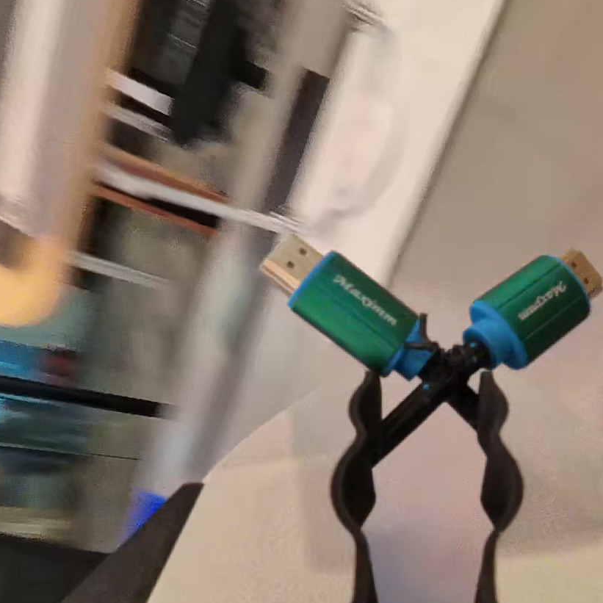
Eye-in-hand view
Q: which one is more distant the spot at (558, 291) or the spot at (535, 372)
Use a full sentence.
A: Comparing the spot at (558, 291) with the spot at (535, 372), the object at greater depth is the spot at (535, 372).
Q: How much more remote from the camera is the spot at (174, 332) than the spot at (438, 391)? Use a full sentence.
A: The spot at (174, 332) is farther from the camera than the spot at (438, 391) by 3825 mm.
Q: The spot at (558, 291) is how far from the spot at (438, 391)? Use a full sentence.
A: The distance of the spot at (438, 391) from the spot at (558, 291) is about 34 mm.
Q: what's the real distance the spot at (535, 372) to the spot at (174, 332)
Use a full sentence.
A: distance from the spot at (535, 372) to the spot at (174, 332) is roughly 3827 mm
